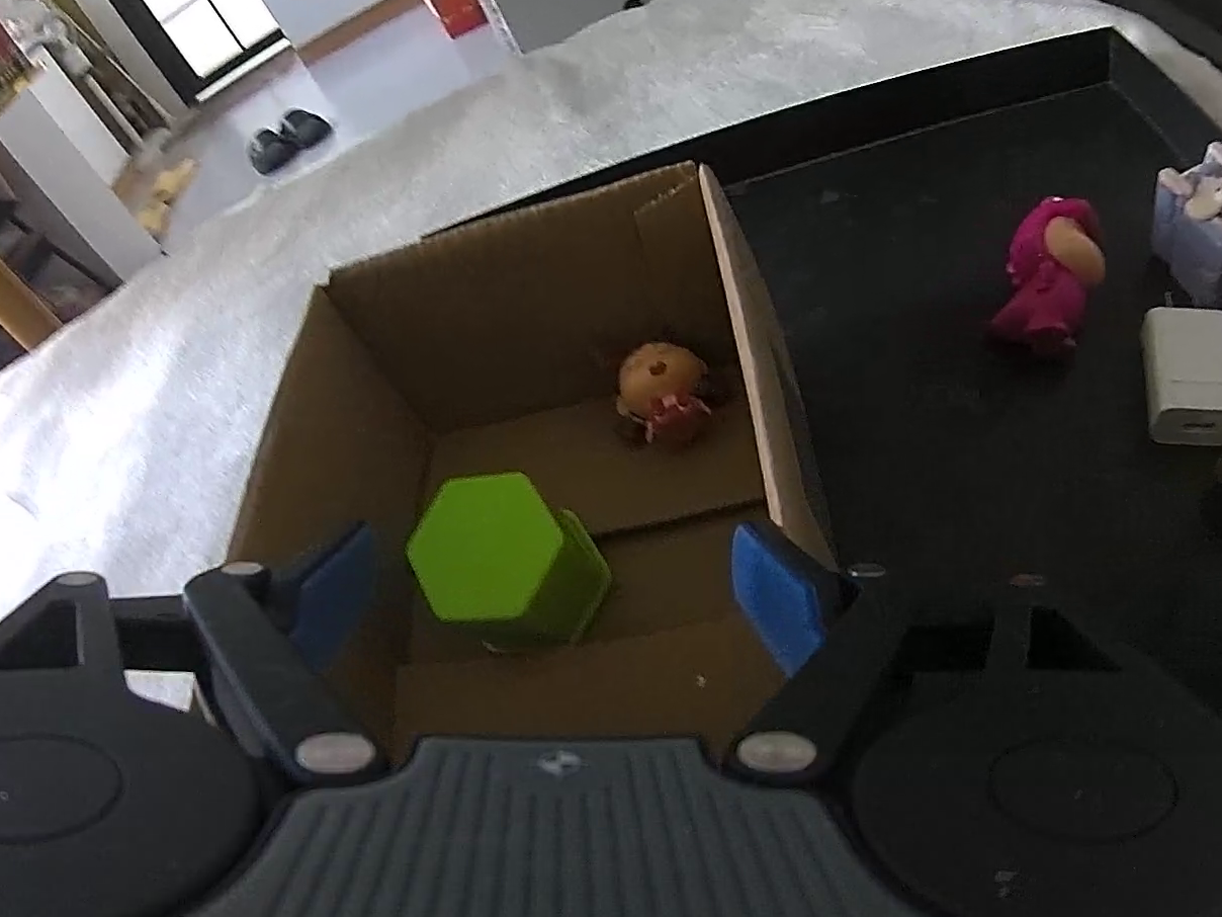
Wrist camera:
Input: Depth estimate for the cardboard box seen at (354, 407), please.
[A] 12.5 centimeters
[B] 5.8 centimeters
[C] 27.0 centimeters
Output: [C] 27.0 centimeters
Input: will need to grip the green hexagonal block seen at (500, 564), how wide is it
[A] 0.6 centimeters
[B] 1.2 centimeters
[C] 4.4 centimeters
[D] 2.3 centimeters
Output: [C] 4.4 centimeters
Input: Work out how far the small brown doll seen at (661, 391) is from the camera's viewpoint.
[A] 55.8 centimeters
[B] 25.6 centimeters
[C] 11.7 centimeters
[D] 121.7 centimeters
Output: [B] 25.6 centimeters
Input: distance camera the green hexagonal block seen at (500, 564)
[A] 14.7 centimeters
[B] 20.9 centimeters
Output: [B] 20.9 centimeters
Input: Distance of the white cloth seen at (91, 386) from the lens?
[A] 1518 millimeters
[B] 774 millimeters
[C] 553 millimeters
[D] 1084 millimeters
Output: [C] 553 millimeters
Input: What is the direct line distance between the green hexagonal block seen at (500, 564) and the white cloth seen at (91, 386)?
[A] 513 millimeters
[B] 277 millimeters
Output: [A] 513 millimeters
